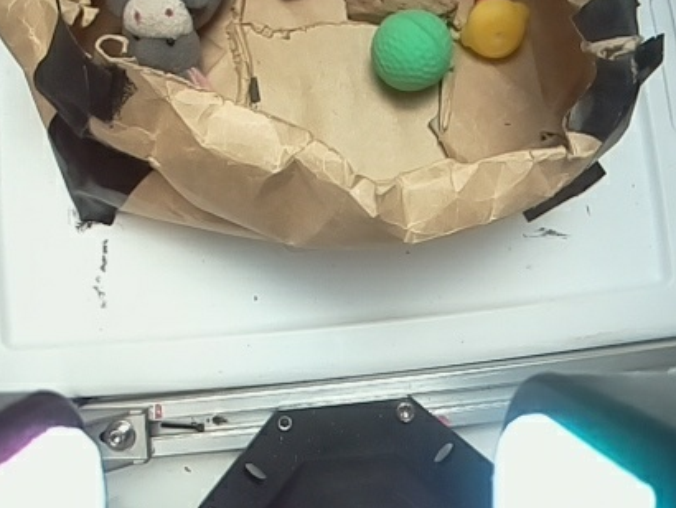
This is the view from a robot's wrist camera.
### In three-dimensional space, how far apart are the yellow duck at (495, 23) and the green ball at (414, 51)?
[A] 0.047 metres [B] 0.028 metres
A

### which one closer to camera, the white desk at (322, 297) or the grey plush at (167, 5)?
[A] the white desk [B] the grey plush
B

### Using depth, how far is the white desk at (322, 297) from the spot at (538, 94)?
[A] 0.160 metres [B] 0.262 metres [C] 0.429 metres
A

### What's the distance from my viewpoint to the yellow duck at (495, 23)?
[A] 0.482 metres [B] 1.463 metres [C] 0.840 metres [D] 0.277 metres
D

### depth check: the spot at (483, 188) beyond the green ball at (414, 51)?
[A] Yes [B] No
B

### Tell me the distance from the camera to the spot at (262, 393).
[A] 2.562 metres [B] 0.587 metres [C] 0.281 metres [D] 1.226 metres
C

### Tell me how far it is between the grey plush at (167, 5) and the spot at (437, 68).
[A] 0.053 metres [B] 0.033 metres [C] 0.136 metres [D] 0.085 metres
C

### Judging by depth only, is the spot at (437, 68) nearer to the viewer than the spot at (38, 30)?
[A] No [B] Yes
A

